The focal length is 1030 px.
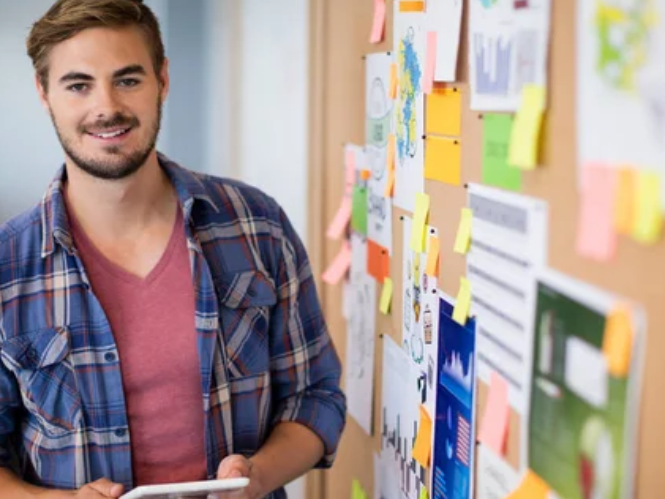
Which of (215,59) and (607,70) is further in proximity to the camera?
(215,59)

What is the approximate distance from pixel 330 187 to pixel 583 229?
1.46 m

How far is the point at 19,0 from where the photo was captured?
357cm

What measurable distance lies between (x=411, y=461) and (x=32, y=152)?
2.20 meters

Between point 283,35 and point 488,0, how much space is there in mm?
1554

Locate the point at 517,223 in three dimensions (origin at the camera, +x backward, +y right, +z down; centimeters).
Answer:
(-132, 24, -3)

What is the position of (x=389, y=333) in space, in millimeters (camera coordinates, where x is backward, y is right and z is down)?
(-2063, 114, 170)

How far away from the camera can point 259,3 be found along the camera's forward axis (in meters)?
3.07

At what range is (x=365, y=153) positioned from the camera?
221cm

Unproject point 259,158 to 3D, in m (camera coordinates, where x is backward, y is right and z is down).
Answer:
(-3.15, -0.22, -0.28)

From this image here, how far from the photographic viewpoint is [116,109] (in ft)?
5.74

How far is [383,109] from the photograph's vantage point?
2044 millimetres

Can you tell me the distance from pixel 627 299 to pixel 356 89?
1325mm

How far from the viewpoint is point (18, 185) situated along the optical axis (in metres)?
3.60

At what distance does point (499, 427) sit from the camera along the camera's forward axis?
141 centimetres

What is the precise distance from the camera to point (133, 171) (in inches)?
69.7

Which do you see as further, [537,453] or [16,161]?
[16,161]

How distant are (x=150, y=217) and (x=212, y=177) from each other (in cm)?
16

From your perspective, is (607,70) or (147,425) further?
(147,425)

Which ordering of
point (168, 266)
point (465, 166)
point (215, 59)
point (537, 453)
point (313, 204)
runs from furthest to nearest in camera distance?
point (215, 59) → point (313, 204) → point (168, 266) → point (465, 166) → point (537, 453)

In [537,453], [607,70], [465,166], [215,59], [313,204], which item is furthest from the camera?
[215,59]

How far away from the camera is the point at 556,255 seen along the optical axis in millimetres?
1213

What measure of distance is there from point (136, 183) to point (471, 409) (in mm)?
715
